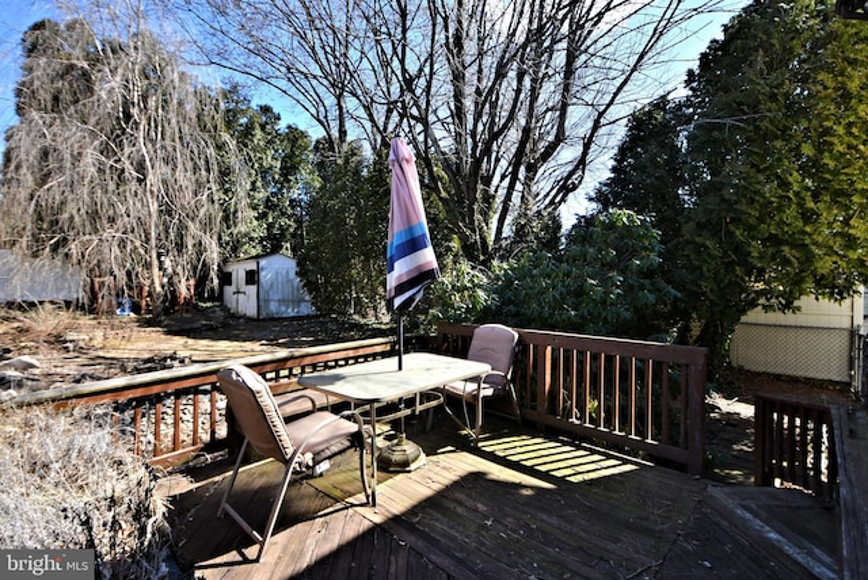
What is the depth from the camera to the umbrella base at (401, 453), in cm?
312.7
